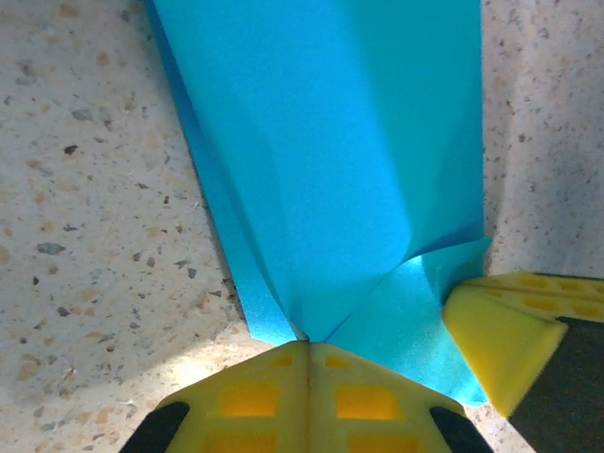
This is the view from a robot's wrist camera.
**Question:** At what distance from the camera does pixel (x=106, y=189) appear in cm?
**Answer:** 7.8 cm

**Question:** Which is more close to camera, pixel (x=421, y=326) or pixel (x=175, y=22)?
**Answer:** pixel (x=175, y=22)

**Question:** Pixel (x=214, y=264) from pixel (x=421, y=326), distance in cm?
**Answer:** 8.2 cm

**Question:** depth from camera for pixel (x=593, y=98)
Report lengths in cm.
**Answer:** 16.2 cm

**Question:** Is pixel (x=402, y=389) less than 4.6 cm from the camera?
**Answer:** no

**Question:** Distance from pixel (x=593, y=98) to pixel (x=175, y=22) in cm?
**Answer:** 17.4 cm

